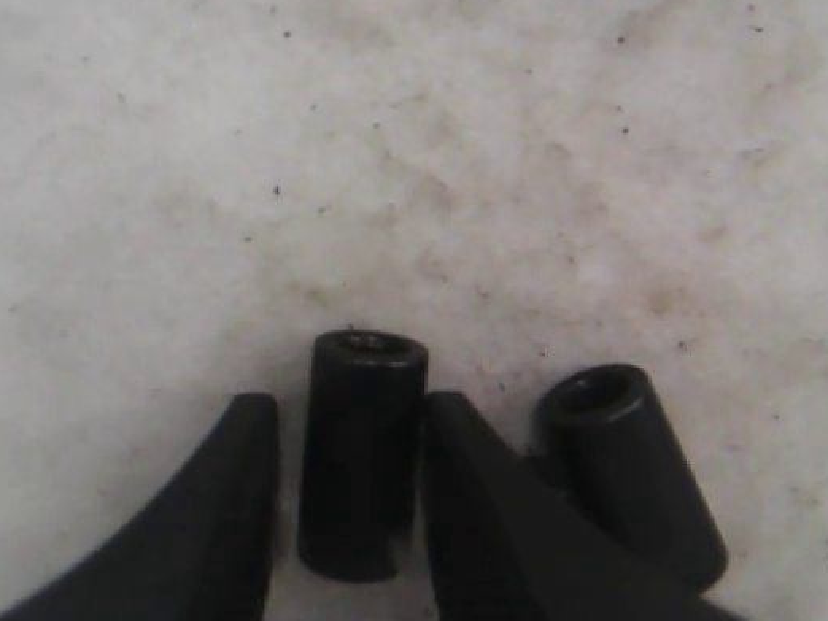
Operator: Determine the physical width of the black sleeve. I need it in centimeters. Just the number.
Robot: 1.6
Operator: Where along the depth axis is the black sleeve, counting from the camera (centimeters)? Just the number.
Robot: 10.9
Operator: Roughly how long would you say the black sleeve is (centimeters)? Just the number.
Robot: 3.6
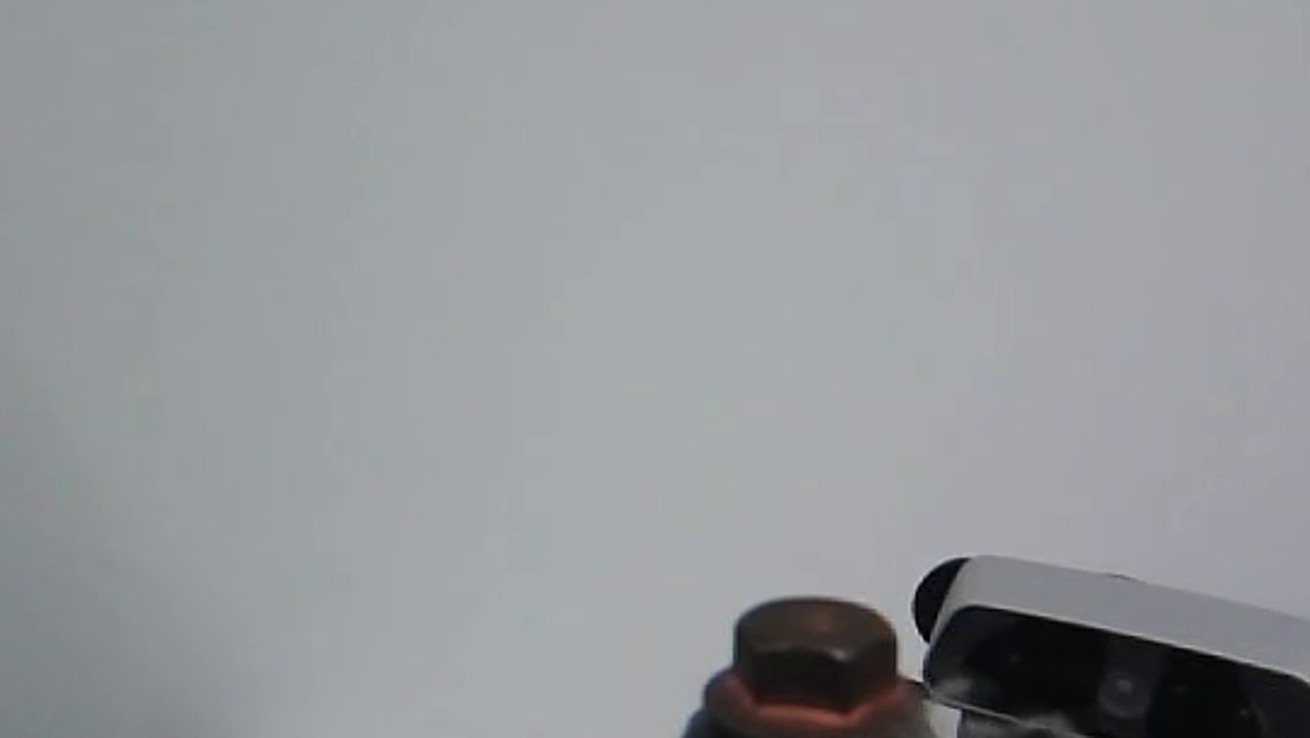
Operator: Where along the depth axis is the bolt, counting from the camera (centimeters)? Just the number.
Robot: 10.2
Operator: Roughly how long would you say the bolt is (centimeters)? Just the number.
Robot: 1.5
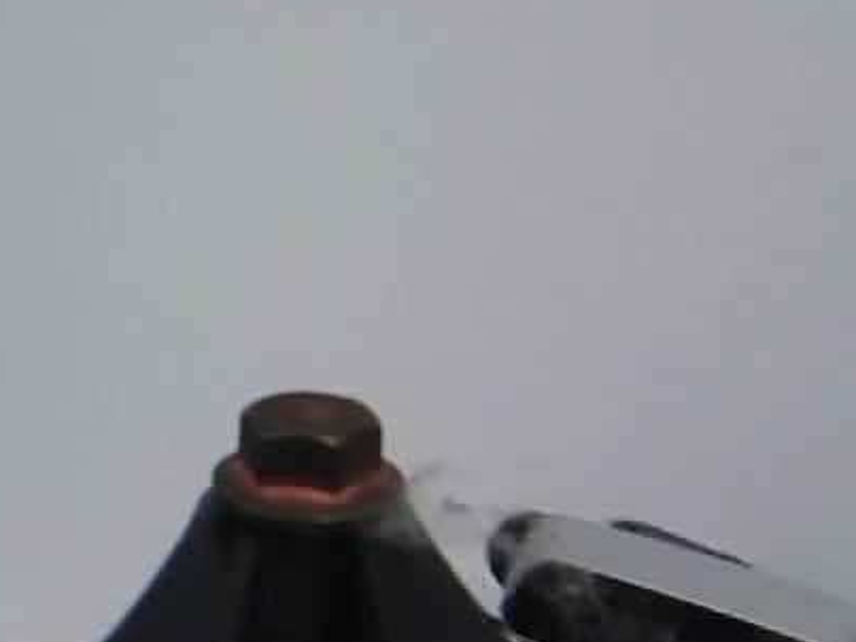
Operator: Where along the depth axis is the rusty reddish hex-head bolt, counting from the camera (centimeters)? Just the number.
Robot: 10.3
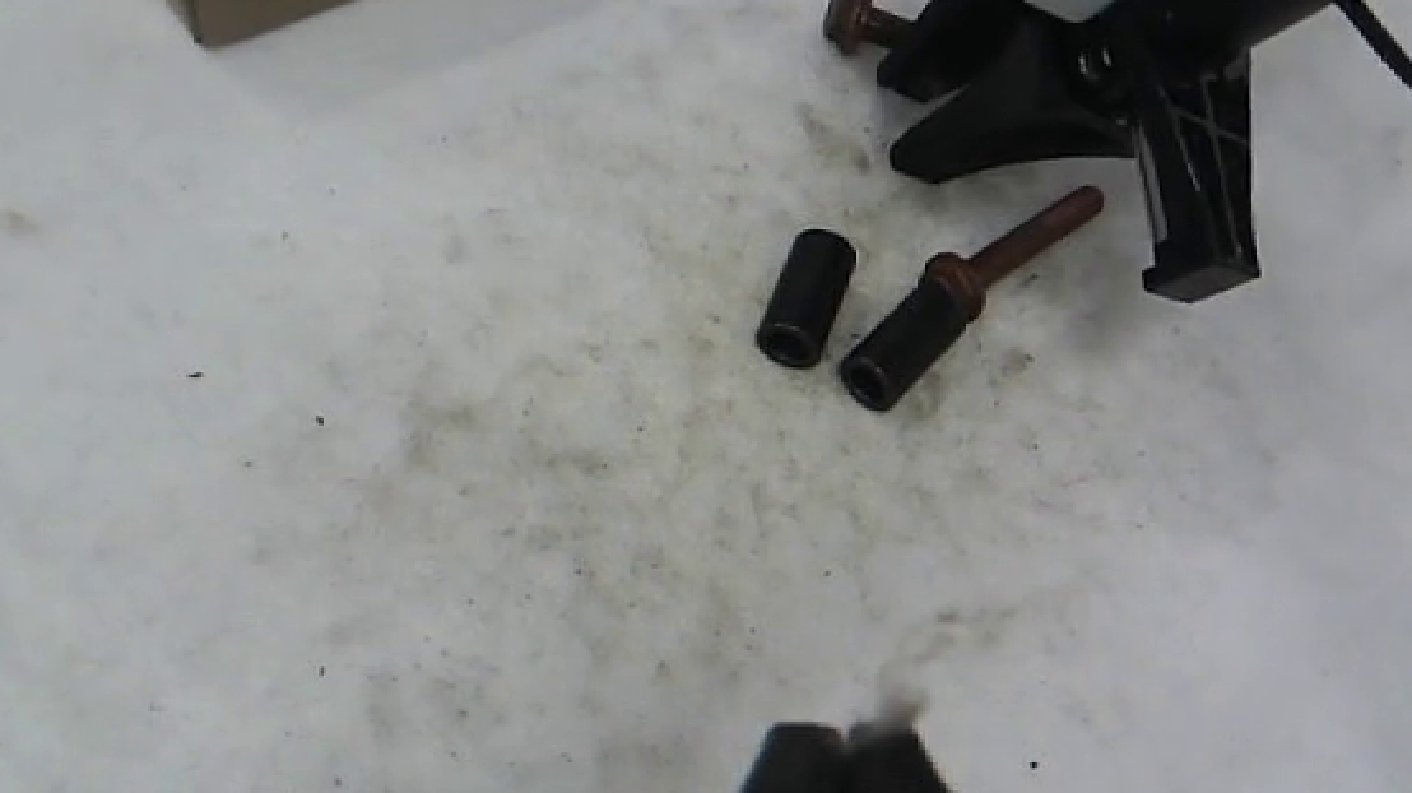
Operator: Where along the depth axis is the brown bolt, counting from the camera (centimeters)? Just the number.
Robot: 36.1
